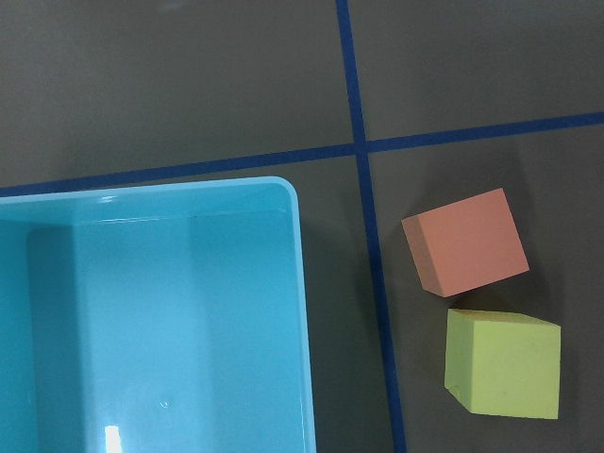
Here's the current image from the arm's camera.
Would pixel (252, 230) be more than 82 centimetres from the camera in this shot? No
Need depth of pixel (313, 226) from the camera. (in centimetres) 37 centimetres
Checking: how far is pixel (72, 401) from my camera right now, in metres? 0.37 metres
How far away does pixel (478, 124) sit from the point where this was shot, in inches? 14 inches
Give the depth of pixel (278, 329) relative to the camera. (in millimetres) 365 millimetres
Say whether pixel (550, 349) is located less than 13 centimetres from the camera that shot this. No
